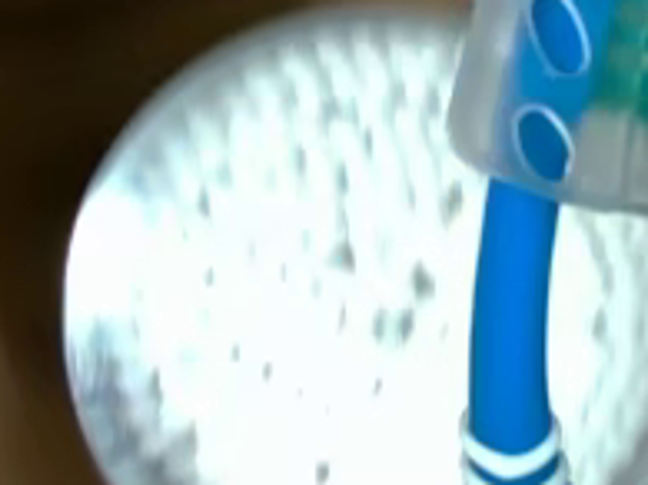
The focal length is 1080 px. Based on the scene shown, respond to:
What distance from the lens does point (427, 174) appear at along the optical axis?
137mm

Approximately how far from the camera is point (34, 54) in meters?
0.21

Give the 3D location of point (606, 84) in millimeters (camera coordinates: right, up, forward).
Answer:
(20, 11, 74)

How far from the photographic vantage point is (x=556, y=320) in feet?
0.45

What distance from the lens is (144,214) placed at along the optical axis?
0.467 ft

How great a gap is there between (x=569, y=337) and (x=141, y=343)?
2.12 inches

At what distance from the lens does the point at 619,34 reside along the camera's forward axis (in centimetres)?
7.3

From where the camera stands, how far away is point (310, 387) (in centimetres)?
14.3

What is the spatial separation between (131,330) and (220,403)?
0.01 meters

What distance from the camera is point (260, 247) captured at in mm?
142

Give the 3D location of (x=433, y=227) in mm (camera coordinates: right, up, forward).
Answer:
(14, 2, 138)

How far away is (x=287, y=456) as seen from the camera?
144 millimetres

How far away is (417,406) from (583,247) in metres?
0.03

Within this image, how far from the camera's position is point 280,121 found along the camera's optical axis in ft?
0.45

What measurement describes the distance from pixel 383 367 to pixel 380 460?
1.2 centimetres

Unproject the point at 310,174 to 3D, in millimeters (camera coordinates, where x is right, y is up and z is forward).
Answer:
(-1, 9, 139)
